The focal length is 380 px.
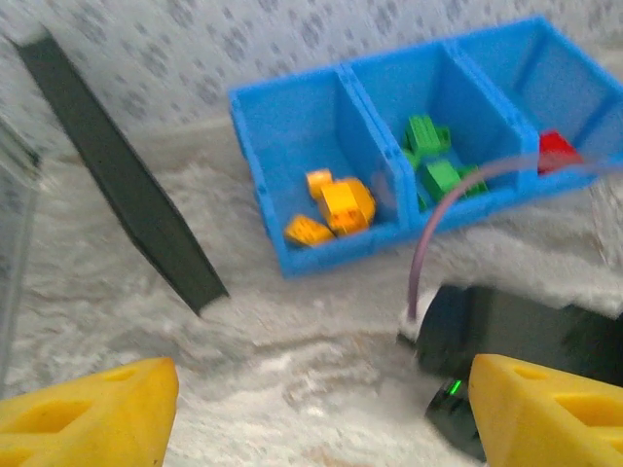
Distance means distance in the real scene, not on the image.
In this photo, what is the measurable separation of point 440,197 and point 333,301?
0.197 metres

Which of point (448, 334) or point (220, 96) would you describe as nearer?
point (448, 334)

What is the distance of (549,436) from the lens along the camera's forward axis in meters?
0.062

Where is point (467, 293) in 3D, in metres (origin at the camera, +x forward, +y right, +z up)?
(0.192, 0.076, -0.030)

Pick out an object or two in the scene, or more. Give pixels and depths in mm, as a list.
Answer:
- tray [292,255]: 418 mm

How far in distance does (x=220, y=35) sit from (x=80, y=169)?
29.1 centimetres

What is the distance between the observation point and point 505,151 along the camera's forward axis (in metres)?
0.451

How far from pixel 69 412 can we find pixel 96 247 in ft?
1.628

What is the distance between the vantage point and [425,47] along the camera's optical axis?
51.1 centimetres

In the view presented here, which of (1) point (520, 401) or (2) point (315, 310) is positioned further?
(2) point (315, 310)

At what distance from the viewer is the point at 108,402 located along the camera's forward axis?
6.8 cm

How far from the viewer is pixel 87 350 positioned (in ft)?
1.418

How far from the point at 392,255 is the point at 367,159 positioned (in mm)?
124

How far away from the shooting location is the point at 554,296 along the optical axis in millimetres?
441

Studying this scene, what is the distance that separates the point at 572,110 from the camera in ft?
1.715

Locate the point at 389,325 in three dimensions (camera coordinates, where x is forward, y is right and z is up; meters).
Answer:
(0.433, 0.083, -0.104)

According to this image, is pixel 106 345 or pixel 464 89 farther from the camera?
pixel 464 89

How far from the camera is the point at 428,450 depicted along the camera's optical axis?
1.207 ft
